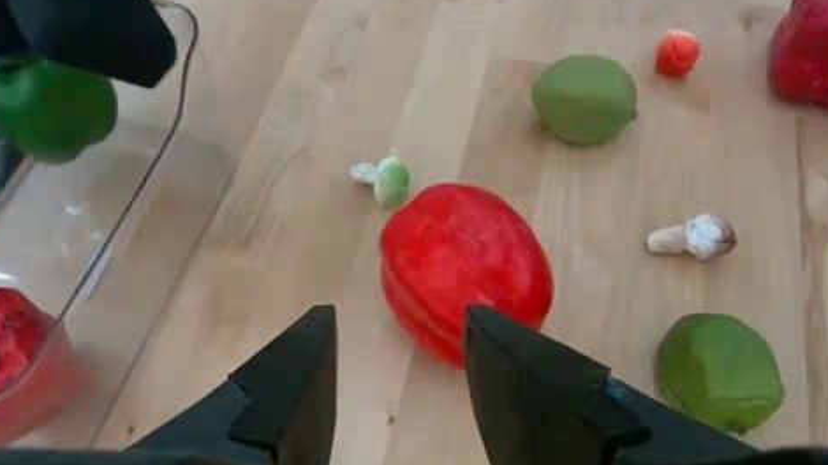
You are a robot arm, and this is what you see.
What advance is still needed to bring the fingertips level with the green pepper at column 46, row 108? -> 8.2in
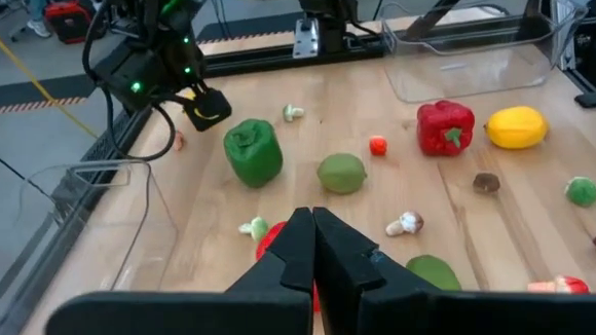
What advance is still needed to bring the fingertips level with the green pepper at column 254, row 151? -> 12.1in
